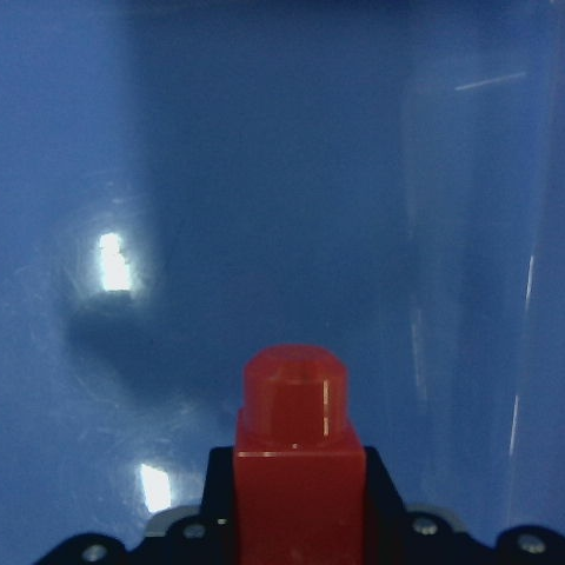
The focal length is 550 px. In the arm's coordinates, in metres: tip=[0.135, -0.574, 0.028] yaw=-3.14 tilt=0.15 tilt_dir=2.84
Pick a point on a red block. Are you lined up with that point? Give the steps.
Red block: at (297, 471)
Where the gripper would land: (272, 433)
Gap right in the image ~ -0.004 m
Gap up in the image ~ 0.018 m (measured in the arm's xy plane; from this camera angle, the point appears below the landing spot)
Image right, in the arm's axes = (cos(yaw), sin(yaw)) = (cos(-3.14), sin(-3.14)) = (-1.000, -0.002)
Image up, in the arm's axes = (-sin(yaw), cos(yaw)) = (0.002, -1.000)
Move = gap right * image right + gap up * image up = -0.004 * (-1.000, -0.002) + 0.018 * (0.002, -1.000) = (0.004, -0.018) m
New position = tip + move = (0.135, -0.574) + (0.004, -0.018) = (0.139, -0.592) m
Distance to move = sqrt(0.004**2 + (-0.018)**2) = 0.018 m
Lined up (within 0.02 m)? 0.018 < 0.02, so yes
